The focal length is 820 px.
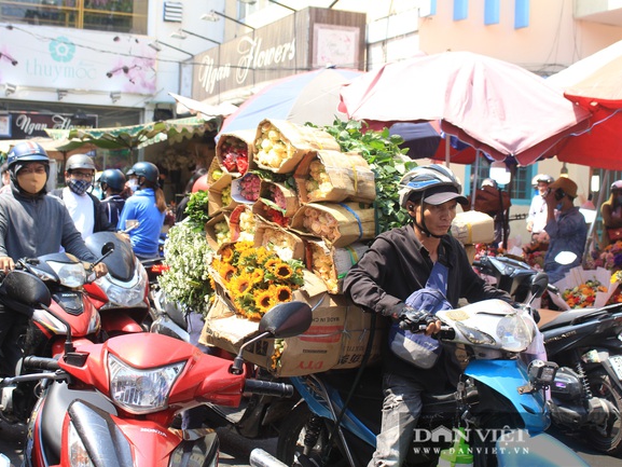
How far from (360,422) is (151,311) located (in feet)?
12.0

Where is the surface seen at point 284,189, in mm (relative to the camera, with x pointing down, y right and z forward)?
(-261, -159, 4856)

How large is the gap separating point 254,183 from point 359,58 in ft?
41.2

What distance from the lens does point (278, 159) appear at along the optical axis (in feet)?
16.1

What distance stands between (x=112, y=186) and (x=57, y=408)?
22.7ft

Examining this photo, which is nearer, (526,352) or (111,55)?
(526,352)

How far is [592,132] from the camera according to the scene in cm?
1013

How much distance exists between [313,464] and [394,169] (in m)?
1.81

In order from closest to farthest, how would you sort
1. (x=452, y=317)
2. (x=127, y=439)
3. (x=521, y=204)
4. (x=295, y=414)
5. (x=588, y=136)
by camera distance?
(x=127, y=439) → (x=452, y=317) → (x=295, y=414) → (x=588, y=136) → (x=521, y=204)

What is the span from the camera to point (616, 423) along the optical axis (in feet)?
20.3

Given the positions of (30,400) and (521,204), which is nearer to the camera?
(30,400)

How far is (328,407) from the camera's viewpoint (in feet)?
14.6

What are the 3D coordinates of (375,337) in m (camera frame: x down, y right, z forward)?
(0.57, 0.35, 4.50)

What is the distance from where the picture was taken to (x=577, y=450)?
634cm

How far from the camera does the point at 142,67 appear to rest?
26541 millimetres

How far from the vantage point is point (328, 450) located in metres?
4.54

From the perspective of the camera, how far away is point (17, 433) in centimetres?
608

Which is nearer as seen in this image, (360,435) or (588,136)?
(360,435)

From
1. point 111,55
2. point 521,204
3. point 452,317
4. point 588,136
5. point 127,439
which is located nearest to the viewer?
point 127,439

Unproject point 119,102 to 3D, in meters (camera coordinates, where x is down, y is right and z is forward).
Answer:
(-4.21, -6.19, 26.58)

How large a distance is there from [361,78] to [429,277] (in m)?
5.48

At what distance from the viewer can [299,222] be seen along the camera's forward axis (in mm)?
4852

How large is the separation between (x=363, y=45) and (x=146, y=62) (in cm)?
1147
